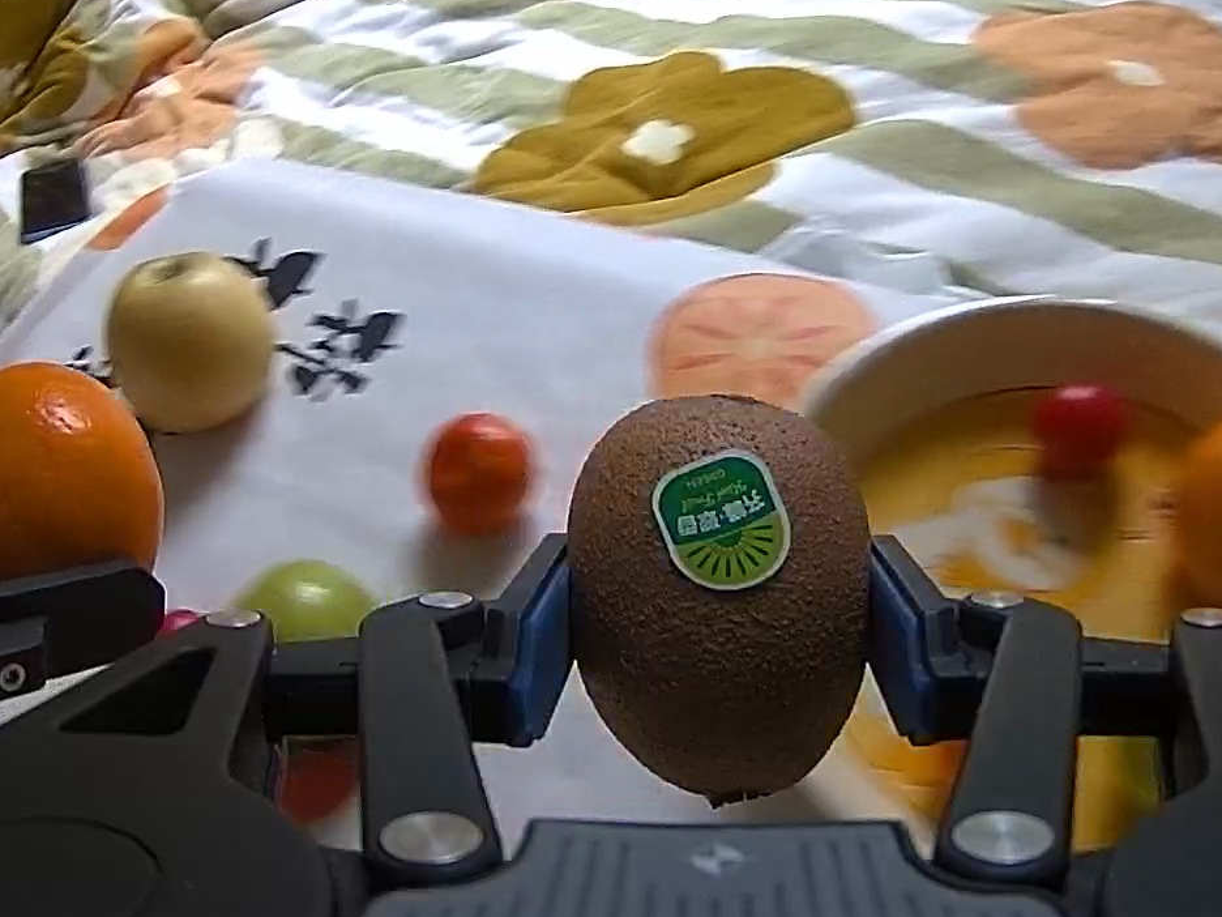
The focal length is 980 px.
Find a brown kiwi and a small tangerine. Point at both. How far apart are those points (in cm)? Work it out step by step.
Brown kiwi: at (721, 595), depth ≈ 11.7 cm
Small tangerine: at (479, 470), depth ≈ 29.9 cm
Offset across the image ≈ 7.5 cm
Depth offset = 29.9 - 11.7 = 18.2 cm
Total distance = √(offset across the image² + depth offset²) = √(7.5² + 18.2²) = 19.7 cm
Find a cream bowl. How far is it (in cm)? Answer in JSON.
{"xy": [1015, 333], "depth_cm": 31.7}
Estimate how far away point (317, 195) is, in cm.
45.6
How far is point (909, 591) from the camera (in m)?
0.113
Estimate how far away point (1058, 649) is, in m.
0.086
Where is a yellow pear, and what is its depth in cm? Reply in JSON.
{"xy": [192, 340], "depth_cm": 32.7}
